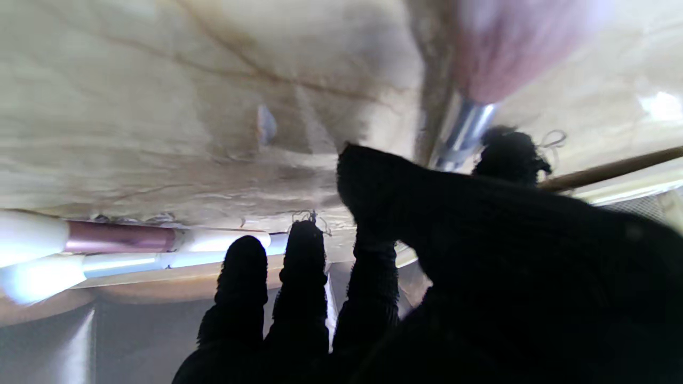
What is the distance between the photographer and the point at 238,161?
87mm

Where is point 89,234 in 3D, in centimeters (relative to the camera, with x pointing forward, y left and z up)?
(11.3, 9.9, -1.7)

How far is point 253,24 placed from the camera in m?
0.044

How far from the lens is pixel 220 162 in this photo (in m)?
0.086

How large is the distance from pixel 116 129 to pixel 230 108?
0.026 meters

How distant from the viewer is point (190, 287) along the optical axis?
1.486 feet

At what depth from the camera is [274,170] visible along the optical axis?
9.9 cm

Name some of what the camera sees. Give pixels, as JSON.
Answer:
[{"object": "pink-bristled brush", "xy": [469, 122]}]

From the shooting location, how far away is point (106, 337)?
36.4 centimetres

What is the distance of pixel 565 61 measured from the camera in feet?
0.214

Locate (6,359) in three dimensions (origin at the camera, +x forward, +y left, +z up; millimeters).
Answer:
(302, 359, -180)

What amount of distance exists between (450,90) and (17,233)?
0.459 feet

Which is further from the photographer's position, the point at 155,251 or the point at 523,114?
the point at 155,251

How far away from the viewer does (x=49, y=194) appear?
89mm

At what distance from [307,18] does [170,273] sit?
0.419 metres

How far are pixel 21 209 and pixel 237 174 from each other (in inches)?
2.92

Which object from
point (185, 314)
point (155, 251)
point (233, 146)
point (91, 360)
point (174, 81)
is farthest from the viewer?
point (185, 314)

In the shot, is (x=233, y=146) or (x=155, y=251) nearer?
(x=233, y=146)
